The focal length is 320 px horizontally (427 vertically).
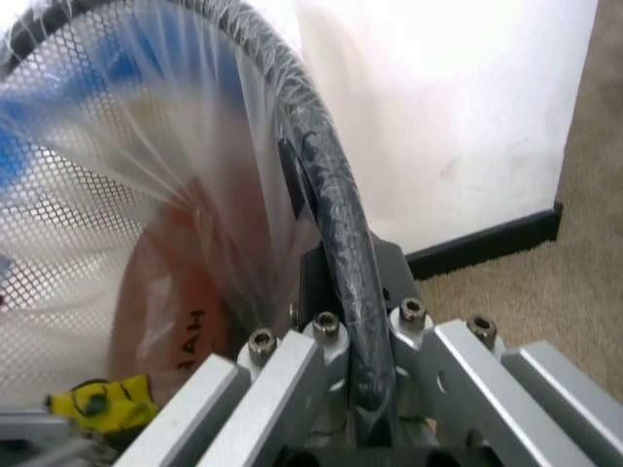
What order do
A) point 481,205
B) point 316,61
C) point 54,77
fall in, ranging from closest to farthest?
1. point 54,77
2. point 316,61
3. point 481,205

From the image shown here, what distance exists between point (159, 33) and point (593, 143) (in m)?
0.851

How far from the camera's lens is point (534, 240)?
530 millimetres

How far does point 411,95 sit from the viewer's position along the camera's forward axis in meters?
0.406

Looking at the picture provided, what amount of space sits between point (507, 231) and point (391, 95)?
0.281 metres

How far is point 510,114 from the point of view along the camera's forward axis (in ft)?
1.403

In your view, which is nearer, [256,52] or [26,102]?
[256,52]

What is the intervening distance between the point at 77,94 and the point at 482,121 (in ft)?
1.481

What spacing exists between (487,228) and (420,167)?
0.162 m

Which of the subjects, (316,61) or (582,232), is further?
(582,232)

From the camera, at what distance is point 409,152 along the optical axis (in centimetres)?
44.3

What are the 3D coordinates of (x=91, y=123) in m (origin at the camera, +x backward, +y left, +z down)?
(-0.172, 0.118, -0.047)

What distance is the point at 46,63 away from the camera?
14.6 cm

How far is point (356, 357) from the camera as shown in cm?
8.5

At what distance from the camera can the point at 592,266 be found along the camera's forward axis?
49.1 cm

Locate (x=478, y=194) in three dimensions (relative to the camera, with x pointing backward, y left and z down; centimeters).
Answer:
(-48.6, -26.4, -5.0)

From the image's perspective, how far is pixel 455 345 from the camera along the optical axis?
0.244ft

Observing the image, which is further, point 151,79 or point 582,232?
point 582,232

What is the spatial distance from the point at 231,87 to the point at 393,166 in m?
0.352

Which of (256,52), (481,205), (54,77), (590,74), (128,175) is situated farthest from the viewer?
(590,74)

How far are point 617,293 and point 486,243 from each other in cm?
17.6

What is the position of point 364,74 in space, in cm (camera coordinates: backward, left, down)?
(-39.0, -7.0, -15.1)

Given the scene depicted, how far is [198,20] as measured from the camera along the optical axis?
12.6 cm
